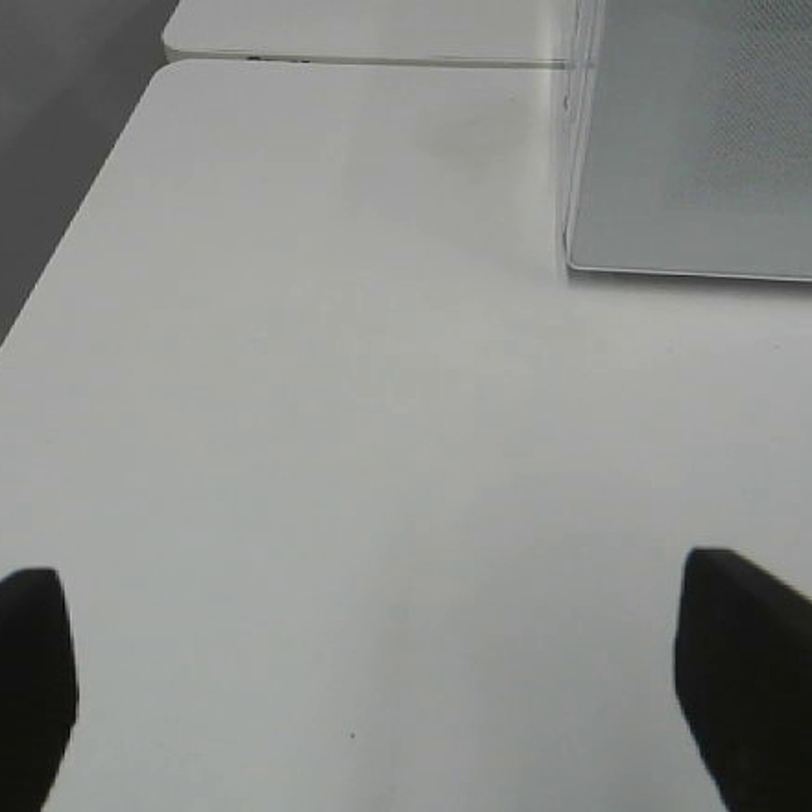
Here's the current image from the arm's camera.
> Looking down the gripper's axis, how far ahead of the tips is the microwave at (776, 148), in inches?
13.3 inches
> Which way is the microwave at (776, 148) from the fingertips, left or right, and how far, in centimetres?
Right 18.8 centimetres
